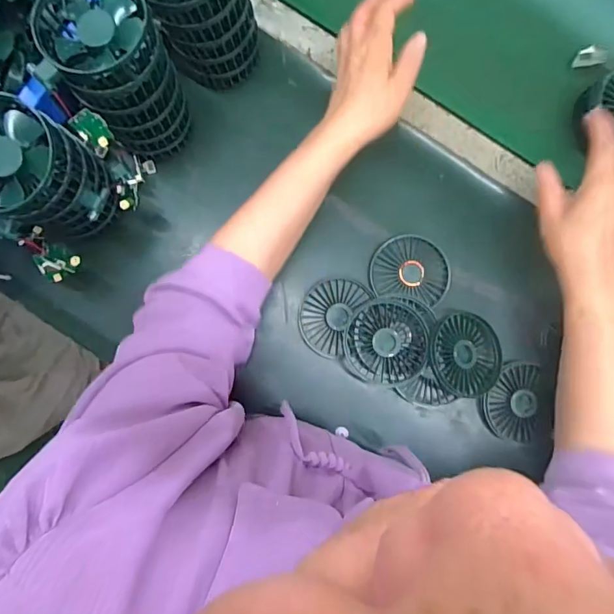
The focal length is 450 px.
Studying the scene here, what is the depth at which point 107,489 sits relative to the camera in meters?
0.207

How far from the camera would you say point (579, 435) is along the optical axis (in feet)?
1.362

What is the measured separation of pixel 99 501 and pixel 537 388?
447 mm

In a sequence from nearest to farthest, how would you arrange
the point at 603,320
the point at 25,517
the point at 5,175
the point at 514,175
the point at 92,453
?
the point at 25,517, the point at 92,453, the point at 5,175, the point at 603,320, the point at 514,175

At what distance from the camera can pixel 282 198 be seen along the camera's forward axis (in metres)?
0.404

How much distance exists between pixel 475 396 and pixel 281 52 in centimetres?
43.5

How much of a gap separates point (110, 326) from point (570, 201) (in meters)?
0.484

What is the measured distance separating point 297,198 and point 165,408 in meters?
0.228

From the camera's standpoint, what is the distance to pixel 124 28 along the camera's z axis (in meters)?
0.370

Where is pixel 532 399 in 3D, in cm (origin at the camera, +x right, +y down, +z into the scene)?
(24.3, 10.0, 48.9)

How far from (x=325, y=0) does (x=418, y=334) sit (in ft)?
1.302

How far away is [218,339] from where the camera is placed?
1.224ft

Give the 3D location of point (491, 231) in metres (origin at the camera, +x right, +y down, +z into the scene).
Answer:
(0.206, -0.084, 0.504)

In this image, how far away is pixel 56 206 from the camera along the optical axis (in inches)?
15.00

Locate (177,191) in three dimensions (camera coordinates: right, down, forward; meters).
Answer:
(-0.143, -0.126, 0.497)

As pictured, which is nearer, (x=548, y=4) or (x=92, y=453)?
(x=92, y=453)

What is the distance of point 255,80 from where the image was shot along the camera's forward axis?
51.0 cm

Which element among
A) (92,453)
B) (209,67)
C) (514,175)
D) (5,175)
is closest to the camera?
(92,453)

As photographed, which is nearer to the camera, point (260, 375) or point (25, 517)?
point (25, 517)

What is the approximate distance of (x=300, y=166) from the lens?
403 mm

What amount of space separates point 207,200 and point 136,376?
0.873 feet

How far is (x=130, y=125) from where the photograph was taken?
0.418 metres

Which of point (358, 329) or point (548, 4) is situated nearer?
point (358, 329)
